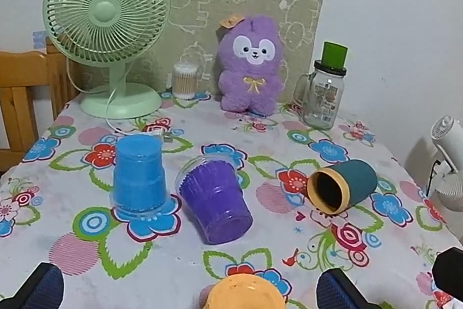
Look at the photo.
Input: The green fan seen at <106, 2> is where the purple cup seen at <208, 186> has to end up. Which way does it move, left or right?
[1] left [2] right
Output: [1]
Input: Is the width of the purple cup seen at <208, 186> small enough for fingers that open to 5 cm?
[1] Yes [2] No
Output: [2]
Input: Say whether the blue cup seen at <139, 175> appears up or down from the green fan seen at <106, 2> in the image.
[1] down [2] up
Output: [1]
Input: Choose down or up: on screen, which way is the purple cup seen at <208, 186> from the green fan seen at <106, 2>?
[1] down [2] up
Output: [1]
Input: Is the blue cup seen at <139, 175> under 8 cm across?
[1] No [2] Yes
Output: [2]
